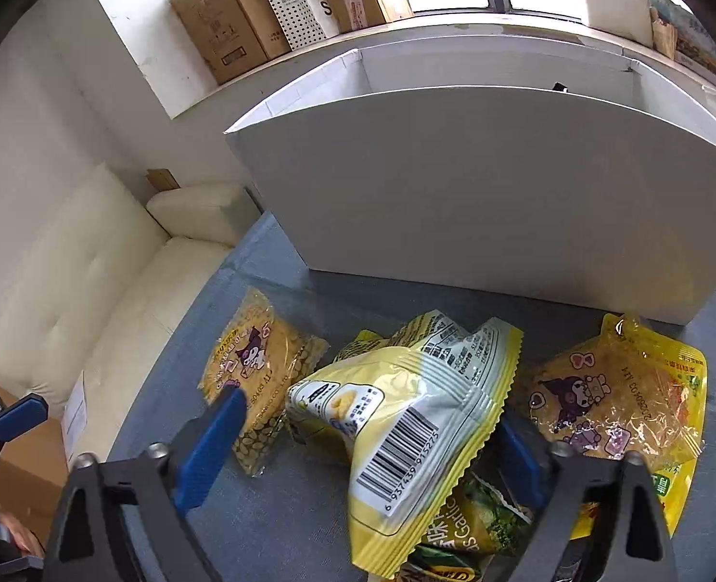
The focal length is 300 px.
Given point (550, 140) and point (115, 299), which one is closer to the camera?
point (550, 140)

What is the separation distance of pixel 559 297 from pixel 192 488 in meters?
0.19

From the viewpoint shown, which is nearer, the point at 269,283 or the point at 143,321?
the point at 269,283

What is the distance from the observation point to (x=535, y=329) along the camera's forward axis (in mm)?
142

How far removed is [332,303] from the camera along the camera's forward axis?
0.20 metres

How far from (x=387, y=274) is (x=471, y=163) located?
0.10 meters

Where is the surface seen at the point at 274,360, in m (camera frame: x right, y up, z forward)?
(-0.044, -0.037, 0.150)

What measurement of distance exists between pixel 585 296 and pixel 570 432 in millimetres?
79

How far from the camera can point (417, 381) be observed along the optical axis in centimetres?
7.6

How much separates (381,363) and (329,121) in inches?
3.83

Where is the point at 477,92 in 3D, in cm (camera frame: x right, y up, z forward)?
(4.0, 6.7, 7.7)

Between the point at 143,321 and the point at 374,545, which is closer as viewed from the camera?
the point at 374,545

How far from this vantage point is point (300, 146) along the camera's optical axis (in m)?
0.12

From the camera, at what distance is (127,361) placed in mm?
652

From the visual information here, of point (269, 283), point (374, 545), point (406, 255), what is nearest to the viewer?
point (374, 545)

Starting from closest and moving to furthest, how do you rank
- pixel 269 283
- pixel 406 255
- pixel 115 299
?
pixel 406 255
pixel 269 283
pixel 115 299

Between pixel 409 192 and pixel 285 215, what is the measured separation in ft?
0.28

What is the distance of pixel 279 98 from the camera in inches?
6.42

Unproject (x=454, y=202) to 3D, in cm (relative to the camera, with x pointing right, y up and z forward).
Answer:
(4.3, 3.9, 12.2)

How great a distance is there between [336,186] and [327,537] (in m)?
0.18

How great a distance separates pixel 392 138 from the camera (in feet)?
0.35

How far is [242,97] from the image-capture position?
444mm

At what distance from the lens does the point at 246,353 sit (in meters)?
0.17
